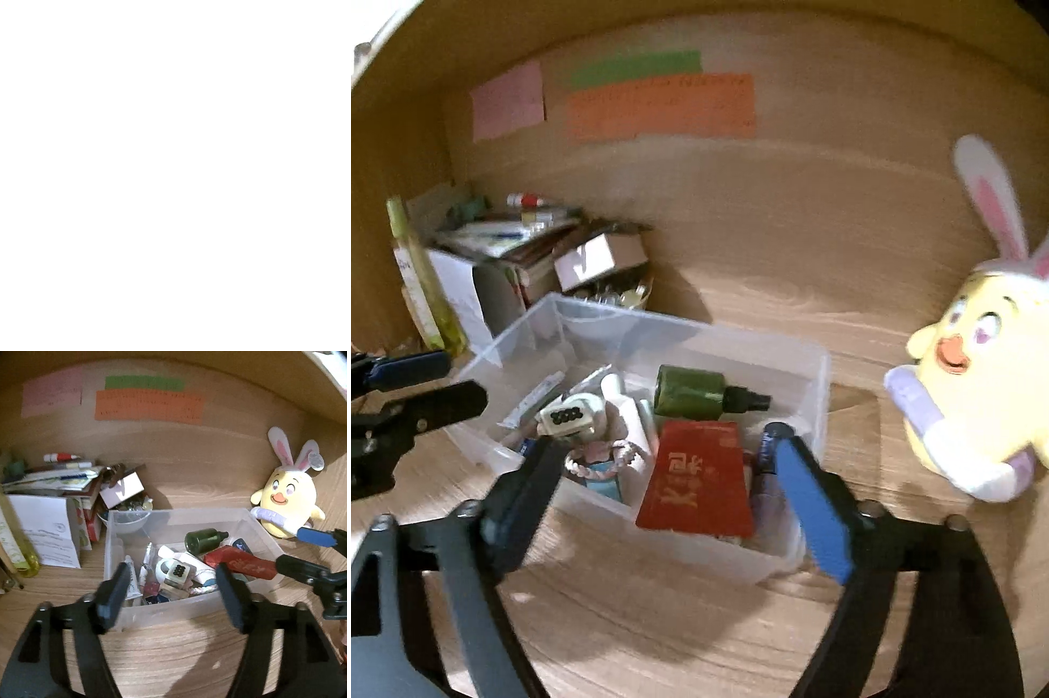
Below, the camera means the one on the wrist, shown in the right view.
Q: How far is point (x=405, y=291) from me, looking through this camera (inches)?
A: It's roughly 11.2in from the lens.
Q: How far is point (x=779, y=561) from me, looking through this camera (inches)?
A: It's roughly 4.9in from the lens.
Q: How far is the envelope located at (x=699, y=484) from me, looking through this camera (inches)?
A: It's roughly 6.8in from the lens.
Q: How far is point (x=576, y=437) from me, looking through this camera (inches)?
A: It's roughly 9.1in from the lens.
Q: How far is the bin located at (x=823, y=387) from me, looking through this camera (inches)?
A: It's roughly 8.2in from the lens.
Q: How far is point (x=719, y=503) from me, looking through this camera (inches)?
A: It's roughly 6.1in from the lens.
